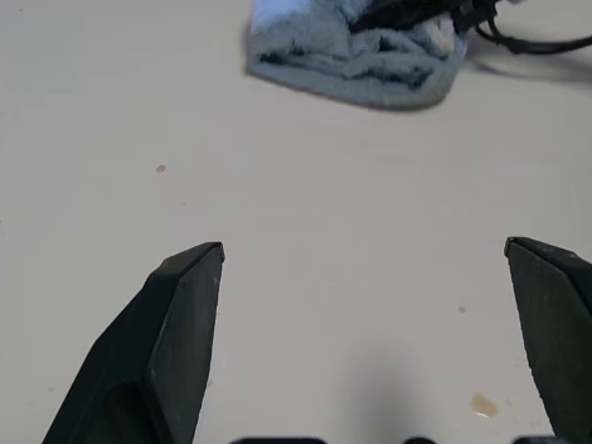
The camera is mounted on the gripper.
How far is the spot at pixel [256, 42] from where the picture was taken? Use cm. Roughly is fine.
Approx. 35 centimeters
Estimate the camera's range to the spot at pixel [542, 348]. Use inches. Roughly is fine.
Approx. 4 inches
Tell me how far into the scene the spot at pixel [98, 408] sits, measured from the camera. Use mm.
Approx. 74 millimeters
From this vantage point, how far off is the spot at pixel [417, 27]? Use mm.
Approx. 355 millimeters
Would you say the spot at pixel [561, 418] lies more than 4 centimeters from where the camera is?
Yes
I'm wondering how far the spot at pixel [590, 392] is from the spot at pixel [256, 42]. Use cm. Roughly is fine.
Approx. 32 centimeters
